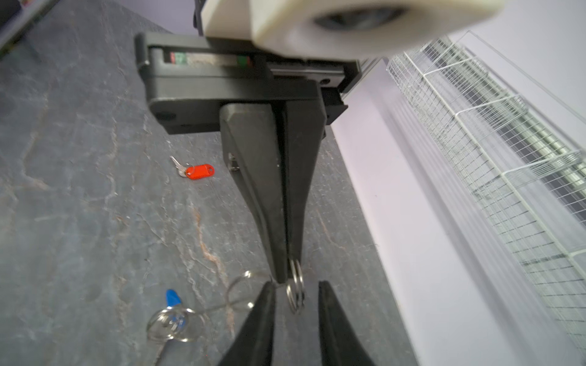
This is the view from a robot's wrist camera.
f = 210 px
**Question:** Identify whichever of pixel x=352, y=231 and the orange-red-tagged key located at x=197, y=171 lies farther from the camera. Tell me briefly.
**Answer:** Pixel x=352, y=231 is more distant.

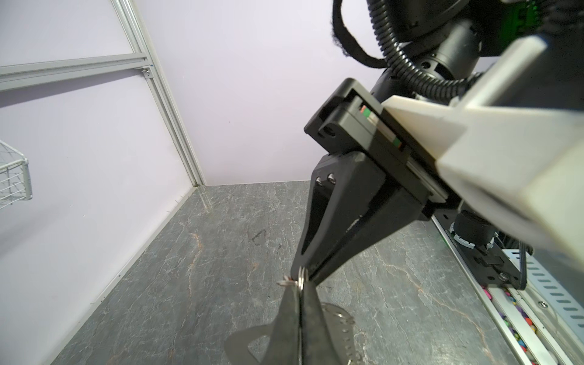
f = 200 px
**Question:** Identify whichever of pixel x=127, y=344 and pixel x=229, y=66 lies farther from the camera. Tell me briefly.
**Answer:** Pixel x=229, y=66 is more distant.

